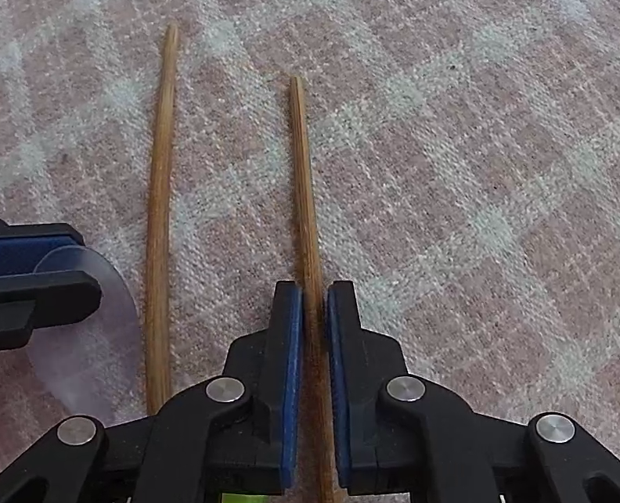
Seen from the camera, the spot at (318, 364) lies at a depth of 0.129 m.
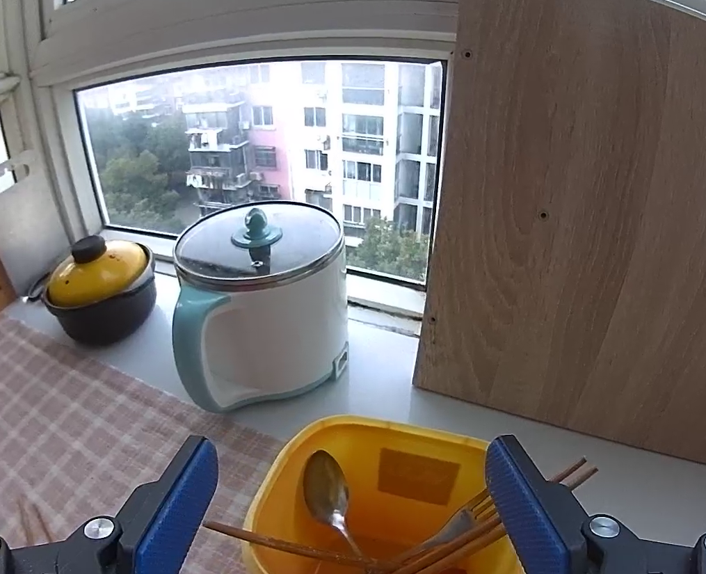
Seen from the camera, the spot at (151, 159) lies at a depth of 0.623 m.
